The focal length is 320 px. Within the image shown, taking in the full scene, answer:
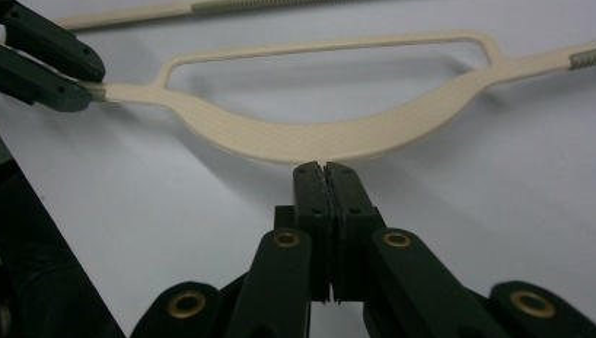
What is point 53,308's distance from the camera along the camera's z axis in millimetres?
210

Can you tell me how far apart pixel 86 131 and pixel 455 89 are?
17.9 cm

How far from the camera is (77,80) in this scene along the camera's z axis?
15.3 centimetres

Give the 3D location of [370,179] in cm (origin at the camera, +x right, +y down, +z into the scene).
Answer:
(3.1, 0.5, 13.3)

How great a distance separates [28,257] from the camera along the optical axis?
23.3 centimetres

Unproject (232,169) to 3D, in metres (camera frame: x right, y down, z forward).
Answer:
(-0.030, 0.000, 0.145)

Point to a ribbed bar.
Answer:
(277, 2)

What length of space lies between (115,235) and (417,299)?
0.447ft

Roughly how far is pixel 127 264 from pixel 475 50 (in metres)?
0.189

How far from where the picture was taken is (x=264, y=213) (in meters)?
0.134

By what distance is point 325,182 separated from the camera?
0.093 meters

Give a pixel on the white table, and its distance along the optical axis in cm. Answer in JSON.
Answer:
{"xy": [166, 213], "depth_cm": 14.2}

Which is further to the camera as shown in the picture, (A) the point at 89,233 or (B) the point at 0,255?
(B) the point at 0,255

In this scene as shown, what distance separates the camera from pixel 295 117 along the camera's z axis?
15.2cm

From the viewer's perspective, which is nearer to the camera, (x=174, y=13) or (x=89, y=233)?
(x=89, y=233)

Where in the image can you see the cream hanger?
(314, 137)

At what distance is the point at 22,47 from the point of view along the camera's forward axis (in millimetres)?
145

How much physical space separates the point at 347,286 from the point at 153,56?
17.1 centimetres

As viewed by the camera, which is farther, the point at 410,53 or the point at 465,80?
the point at 410,53

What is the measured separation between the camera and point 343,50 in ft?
0.536
